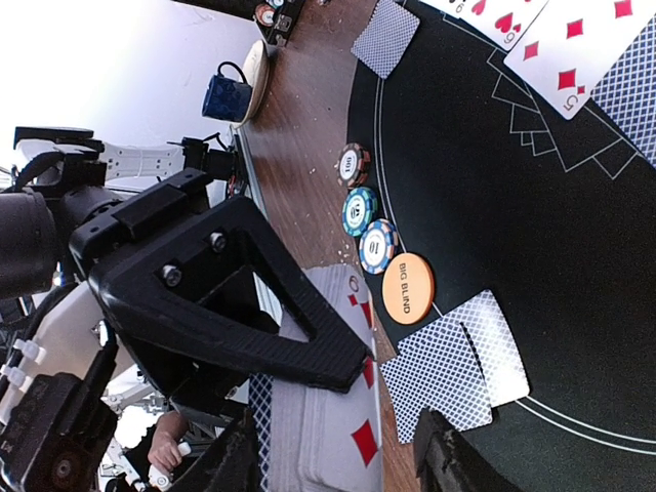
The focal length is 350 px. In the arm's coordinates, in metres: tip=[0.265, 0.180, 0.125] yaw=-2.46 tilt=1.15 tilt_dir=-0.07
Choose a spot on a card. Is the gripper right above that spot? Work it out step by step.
Card: at (577, 40)
Where the gripper would land: (527, 377)
Gap right in the picture ≈ 0.071 m
Gap up in the picture ≈ 0.161 m
Picture right, in the arm's axes = (cos(yaw), sin(yaw)) = (cos(-2.46), sin(-2.46)) = (-0.777, -0.630)
Picture up, in the arm's axes = (-sin(yaw), cos(yaw)) = (0.630, -0.777)
Move = gap right * picture right + gap up * picture up = 0.071 * (-0.777, -0.630) + 0.161 * (0.630, -0.777) = (0.046, -0.170) m
New position = tip + move = (0.265, 0.180) + (0.046, -0.170) = (0.311, 0.010) m
Length of the move = sqrt(0.046^2 + (-0.170)^2) = 0.176 m
Lined up (within 0.02 m)? 0.176 >= 0.02, so no
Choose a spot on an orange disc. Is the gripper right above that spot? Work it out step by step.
Orange disc: at (408, 282)
Where the gripper would land: (527, 377)
Gap right in the picture ≈ -0.083 m
Gap up in the picture ≈ 0.062 m
Picture right, in the arm's axes = (cos(yaw), sin(yaw)) = (cos(-2.46), sin(-2.46)) = (-0.777, -0.630)
Picture up, in the arm's axes = (-sin(yaw), cos(yaw)) = (0.630, -0.777)
Move = gap right * picture right + gap up * picture up = -0.083 * (-0.777, -0.630) + 0.062 * (0.630, -0.777) = (0.104, 0.004) m
New position = tip + move = (0.265, 0.180) + (0.104, 0.004) = (0.369, 0.184) m
Length of the move = sqrt(0.104^2 + 0.004^2) = 0.104 m
Lined up (within 0.02 m)? 0.104 >= 0.02, so no
